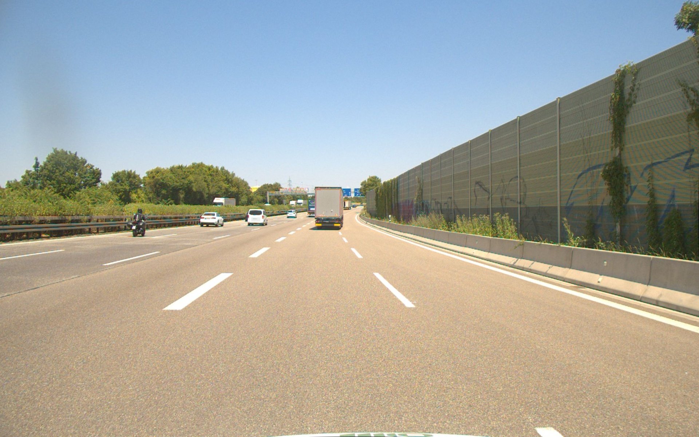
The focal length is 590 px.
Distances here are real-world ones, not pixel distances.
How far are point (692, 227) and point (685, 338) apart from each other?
6.64 meters

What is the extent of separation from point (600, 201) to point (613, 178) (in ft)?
4.51

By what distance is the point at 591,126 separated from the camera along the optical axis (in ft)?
59.4

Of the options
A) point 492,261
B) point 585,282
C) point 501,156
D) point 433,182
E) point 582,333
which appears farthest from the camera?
point 433,182

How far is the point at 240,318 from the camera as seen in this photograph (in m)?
8.74

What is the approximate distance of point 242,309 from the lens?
31.4 feet

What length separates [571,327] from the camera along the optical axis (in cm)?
837

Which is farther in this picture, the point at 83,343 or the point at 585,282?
the point at 585,282

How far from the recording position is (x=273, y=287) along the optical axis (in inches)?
496

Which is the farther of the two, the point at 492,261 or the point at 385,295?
the point at 492,261

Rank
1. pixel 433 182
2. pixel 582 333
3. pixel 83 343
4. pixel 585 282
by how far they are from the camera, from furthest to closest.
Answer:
pixel 433 182, pixel 585 282, pixel 582 333, pixel 83 343

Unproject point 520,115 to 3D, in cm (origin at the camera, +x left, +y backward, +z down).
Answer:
(-682, -2422, -391)

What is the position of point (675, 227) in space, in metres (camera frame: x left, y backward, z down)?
(-7.50, -13.78, 0.27)

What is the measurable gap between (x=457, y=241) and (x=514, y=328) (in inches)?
760

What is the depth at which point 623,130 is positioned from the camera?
634 inches

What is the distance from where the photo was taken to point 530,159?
75.9ft

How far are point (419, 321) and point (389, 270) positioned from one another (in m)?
8.06

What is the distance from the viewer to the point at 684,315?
377 inches

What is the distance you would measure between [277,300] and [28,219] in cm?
2411

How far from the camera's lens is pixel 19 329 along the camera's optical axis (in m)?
7.69

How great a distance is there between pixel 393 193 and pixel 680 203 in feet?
180

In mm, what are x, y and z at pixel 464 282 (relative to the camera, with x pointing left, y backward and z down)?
(-2587, -13949, 1530)

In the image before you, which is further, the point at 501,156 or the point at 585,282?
the point at 501,156
